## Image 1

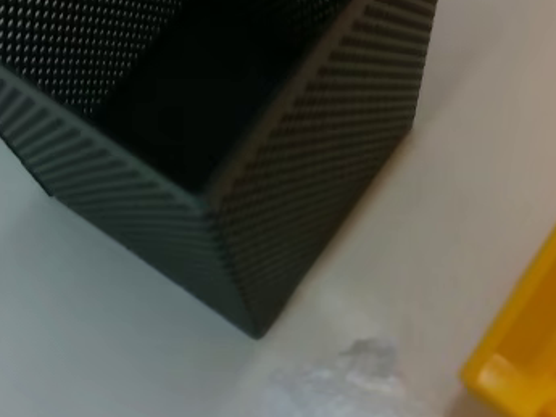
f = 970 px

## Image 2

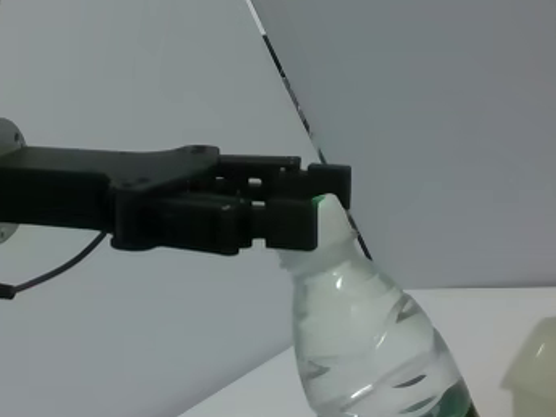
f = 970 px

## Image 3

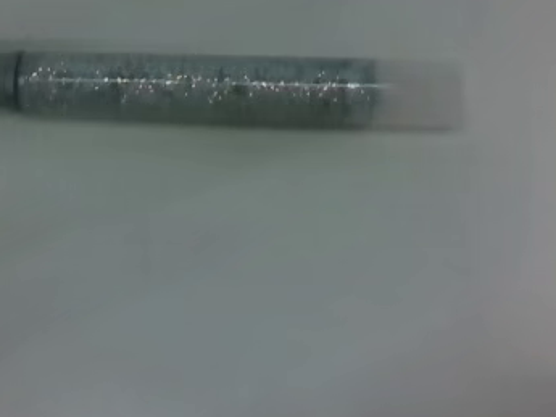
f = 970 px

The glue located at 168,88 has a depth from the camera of 22.0 cm.
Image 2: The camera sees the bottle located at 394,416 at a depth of 38.3 cm.
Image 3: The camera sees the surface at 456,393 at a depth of 20.9 cm.
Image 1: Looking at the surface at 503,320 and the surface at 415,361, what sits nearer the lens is the surface at 503,320.
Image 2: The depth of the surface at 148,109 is 87.6 cm.
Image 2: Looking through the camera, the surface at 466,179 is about 79.6 cm away.
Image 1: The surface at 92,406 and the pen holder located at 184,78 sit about 9.0 cm from each other.
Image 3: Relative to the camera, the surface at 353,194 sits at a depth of 22.0 cm.
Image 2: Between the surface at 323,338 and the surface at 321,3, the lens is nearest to the surface at 323,338.
